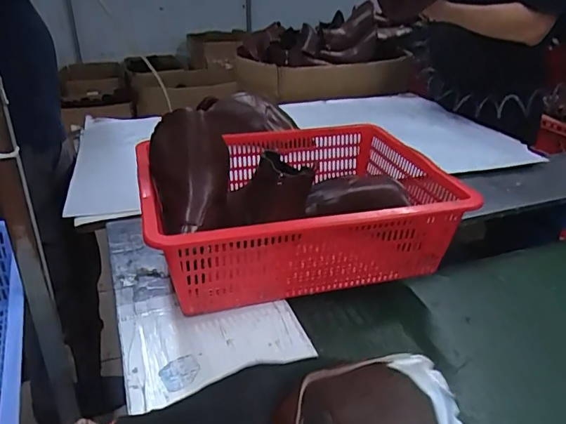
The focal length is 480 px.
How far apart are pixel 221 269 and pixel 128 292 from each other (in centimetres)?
19.4

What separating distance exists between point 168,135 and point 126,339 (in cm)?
30.4

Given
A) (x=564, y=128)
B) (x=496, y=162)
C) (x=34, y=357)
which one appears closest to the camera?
(x=34, y=357)

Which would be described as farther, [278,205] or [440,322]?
[278,205]

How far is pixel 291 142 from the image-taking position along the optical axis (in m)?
0.94

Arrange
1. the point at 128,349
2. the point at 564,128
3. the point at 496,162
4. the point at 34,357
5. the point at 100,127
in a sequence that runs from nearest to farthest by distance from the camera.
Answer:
the point at 128,349 → the point at 34,357 → the point at 496,162 → the point at 100,127 → the point at 564,128

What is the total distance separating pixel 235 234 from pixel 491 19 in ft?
3.01

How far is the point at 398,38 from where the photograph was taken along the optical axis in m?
1.69

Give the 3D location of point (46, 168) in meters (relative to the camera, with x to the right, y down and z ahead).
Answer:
(-0.526, -0.098, 1.073)

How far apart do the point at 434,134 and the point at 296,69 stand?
483 millimetres

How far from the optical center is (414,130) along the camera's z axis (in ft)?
4.28

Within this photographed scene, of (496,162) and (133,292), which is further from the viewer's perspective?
(496,162)

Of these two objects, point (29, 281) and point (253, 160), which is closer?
point (29, 281)

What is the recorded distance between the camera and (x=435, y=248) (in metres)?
0.73

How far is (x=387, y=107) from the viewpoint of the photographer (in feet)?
4.97

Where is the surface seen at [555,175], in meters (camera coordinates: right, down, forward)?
(0.615, -0.083, 1.087)

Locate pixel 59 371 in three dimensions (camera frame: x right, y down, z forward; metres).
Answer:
(-0.342, 0.243, 0.738)

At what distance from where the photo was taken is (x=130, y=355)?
0.62 m

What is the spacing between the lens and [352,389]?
368mm

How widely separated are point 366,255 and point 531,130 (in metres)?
0.88

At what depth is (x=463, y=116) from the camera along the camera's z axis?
1.42 metres

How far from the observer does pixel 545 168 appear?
1.13 m

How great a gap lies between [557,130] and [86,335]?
212.3 cm
